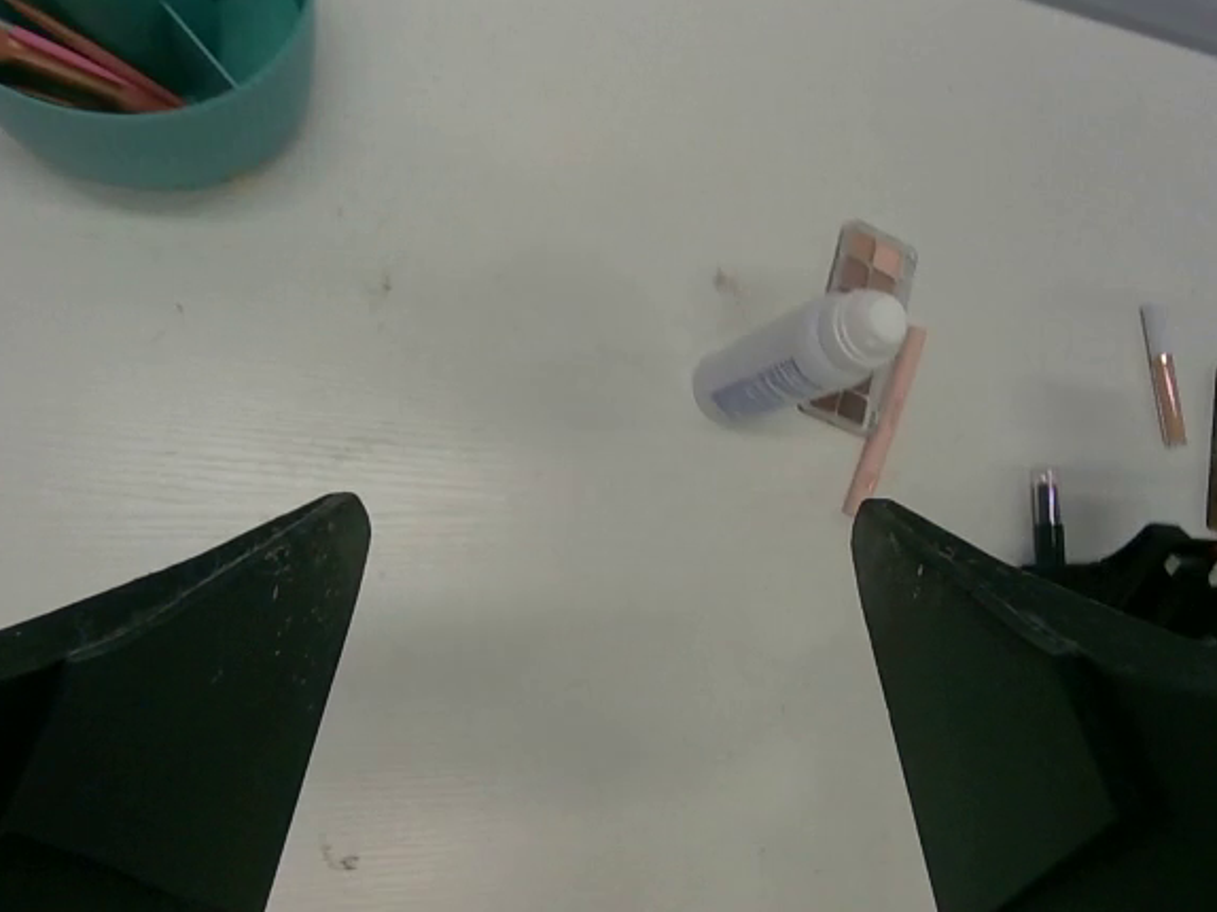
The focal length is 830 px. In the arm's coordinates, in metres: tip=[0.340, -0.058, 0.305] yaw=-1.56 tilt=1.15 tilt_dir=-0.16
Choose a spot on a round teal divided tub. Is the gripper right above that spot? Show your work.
Round teal divided tub: pixel (143, 43)
Going straight down, the gripper lands at: (425, 575)
Error right in the picture: about -0.135 m
Error up in the picture: about 0.203 m
Picture right, in the arm's axes = (cos(yaw), sin(yaw)) = (cos(-1.56), sin(-1.56)) = (0.011, -1.000)
Picture up, in the arm's axes = (-sin(yaw), cos(yaw)) = (1.000, 0.011)
Move = error right * picture right + error up * picture up = -0.135 * (0.011, -1.000) + 0.203 * (1.000, 0.011) = (0.202, 0.137) m
Target = tip + move = (0.340, -0.058) + (0.202, 0.137) = (0.542, 0.079) m
Length of the move = sqrt(0.202^2 + 0.137^2) = 0.244 m
Lined up (within 0.02 m)? 0.244 >= 0.02, so no
